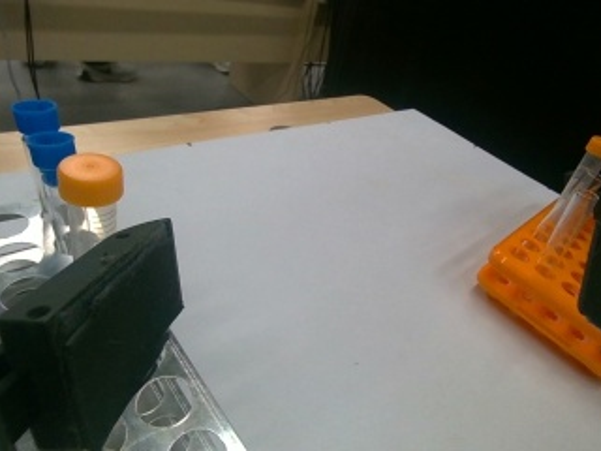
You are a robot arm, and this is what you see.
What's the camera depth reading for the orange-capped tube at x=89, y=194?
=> 152 mm
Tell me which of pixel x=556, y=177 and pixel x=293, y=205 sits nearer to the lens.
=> pixel x=293, y=205
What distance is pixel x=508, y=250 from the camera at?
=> 309 mm
